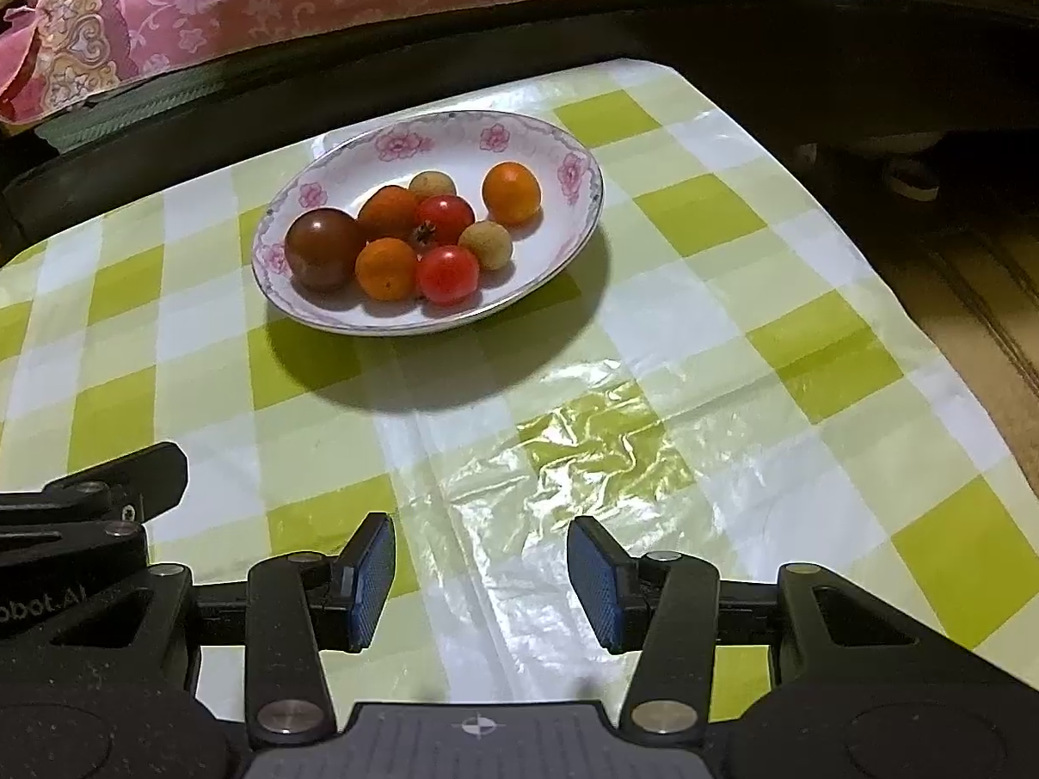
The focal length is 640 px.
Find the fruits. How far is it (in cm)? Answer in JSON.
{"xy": [391, 242], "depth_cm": 29.5}
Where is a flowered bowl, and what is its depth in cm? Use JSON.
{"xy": [548, 148], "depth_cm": 34.0}
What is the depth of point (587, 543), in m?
0.119
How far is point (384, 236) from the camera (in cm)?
31.9
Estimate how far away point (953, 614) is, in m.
0.173
